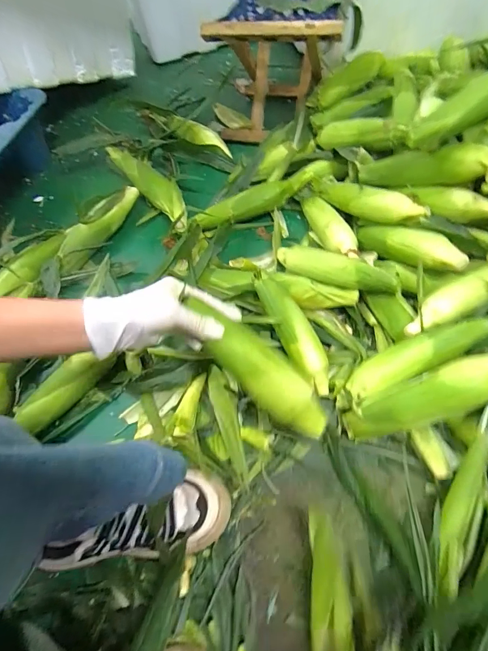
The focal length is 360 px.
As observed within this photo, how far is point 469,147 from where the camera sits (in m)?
0.521

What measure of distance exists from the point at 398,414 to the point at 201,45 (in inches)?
61.71

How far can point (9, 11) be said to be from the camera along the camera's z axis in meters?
0.729

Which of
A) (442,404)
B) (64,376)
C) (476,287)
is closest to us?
(442,404)

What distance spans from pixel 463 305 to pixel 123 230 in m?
0.662

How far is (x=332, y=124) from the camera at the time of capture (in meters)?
0.727

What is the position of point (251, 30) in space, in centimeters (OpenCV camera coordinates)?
(1.6, -56.0, 65.9)

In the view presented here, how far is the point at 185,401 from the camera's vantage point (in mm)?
558

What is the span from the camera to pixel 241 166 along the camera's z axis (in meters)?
0.769

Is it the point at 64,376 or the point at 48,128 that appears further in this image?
the point at 48,128

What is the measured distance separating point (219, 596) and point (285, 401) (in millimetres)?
247

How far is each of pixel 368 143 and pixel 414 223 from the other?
0.208 meters

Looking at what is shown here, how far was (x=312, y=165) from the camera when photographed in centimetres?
75.0

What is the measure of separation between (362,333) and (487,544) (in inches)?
12.03

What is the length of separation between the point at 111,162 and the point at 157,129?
0.159 m

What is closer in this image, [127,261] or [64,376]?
[64,376]

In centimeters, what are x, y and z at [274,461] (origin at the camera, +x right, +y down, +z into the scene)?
(4.6, 19.1, 51.1)

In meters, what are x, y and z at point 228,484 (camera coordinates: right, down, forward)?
(-0.018, 0.216, 0.500)

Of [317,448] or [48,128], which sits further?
[48,128]

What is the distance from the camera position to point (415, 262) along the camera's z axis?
1.844 ft

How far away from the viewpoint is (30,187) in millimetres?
895

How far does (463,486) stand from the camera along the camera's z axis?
404 millimetres

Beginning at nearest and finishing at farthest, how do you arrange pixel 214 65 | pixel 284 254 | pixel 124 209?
pixel 284 254
pixel 124 209
pixel 214 65
